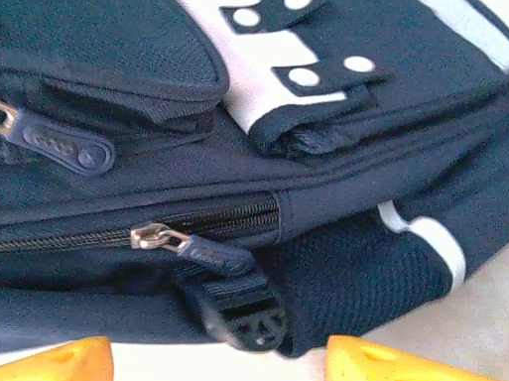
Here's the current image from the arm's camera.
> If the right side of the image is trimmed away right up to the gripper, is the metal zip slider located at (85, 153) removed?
no
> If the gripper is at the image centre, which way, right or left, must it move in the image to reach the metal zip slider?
left
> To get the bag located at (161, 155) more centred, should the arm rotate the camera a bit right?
no
